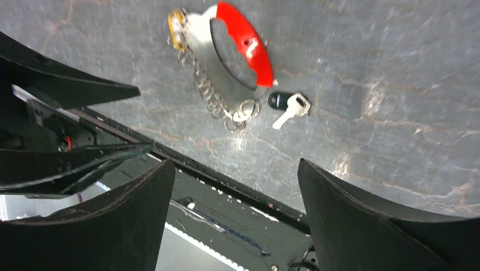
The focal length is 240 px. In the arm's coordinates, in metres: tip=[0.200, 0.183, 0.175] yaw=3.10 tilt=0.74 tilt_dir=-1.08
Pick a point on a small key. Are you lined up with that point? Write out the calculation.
Small key: at (297, 103)
Spot straight below the gripper: (294, 117)
Offset right in the picture ≈ 0.003 m
Offset up in the picture ≈ 0.018 m
Picture right, in the arm's axes = (cos(yaw), sin(yaw)) = (cos(3.10), sin(3.10)) = (-0.999, 0.042)
Picture up, in the arm's axes = (-sin(yaw), cos(yaw)) = (-0.042, -0.999)
Move = offset right × picture right + offset up × picture up = 0.003 × (-0.999, 0.042) + 0.018 × (-0.042, -0.999) = (-0.004, -0.018) m
Goal = tip + move = (0.200, 0.183) + (-0.004, -0.018) = (0.196, 0.165) m
Length of the move = √((-0.004)² + (-0.018)²) = 0.018 m
Lined up (within 0.02 m)? 0.018 < 0.02, so yes
